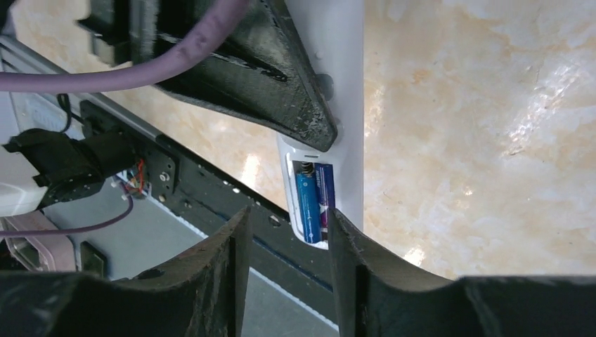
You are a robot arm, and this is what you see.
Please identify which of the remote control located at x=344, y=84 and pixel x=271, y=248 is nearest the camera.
Comparing the remote control located at x=344, y=84 with pixel x=271, y=248, the nearer to the camera is the remote control located at x=344, y=84.
